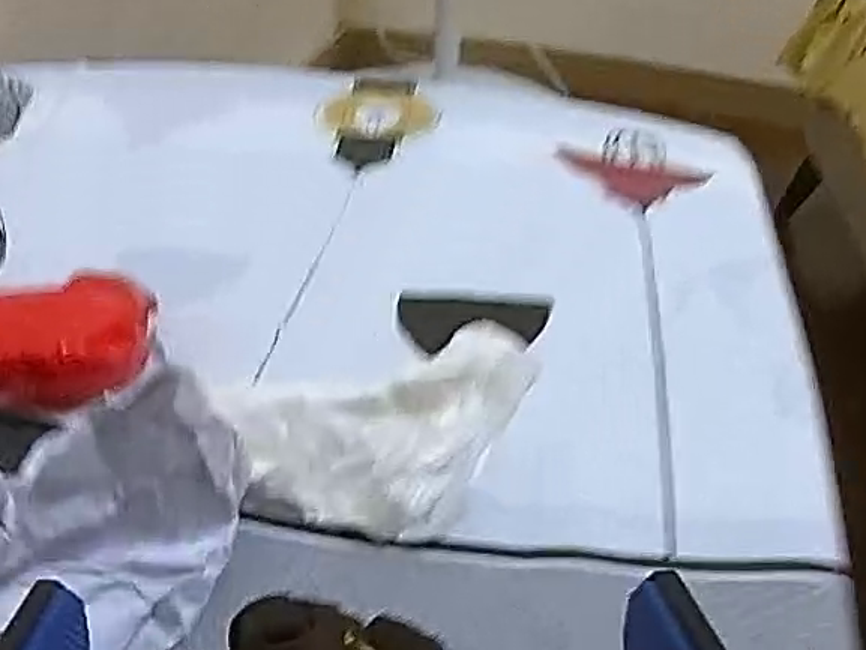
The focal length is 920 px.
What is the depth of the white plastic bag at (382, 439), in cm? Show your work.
Physical size ≈ 4.3 cm
Edges: (371, 384), (404, 538)
Size in pixels = √((404 − 371)² + (538 − 384)²) = 157 px
Depth = focal length × physical size ÷ size in pixels = 920 × 4.3 ÷ 157 = 25.2 cm
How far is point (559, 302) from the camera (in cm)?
33.9
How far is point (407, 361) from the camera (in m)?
0.31
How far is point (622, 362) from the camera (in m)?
0.31
